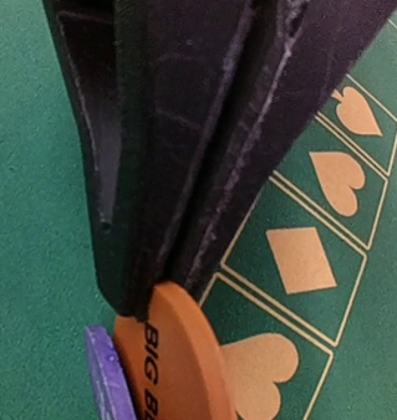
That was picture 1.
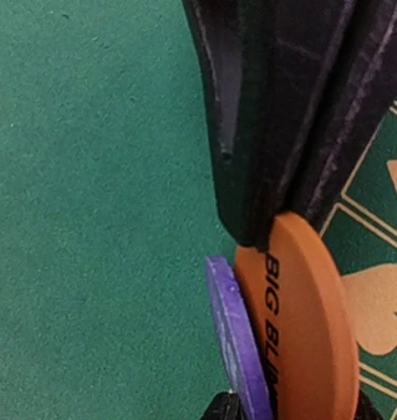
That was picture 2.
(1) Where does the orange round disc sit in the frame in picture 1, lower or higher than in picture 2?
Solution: Lower
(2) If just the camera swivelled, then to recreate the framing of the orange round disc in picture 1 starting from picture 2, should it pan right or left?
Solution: Right
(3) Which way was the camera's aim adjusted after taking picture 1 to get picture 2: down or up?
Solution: Down
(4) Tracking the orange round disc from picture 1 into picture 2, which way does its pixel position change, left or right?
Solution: Right
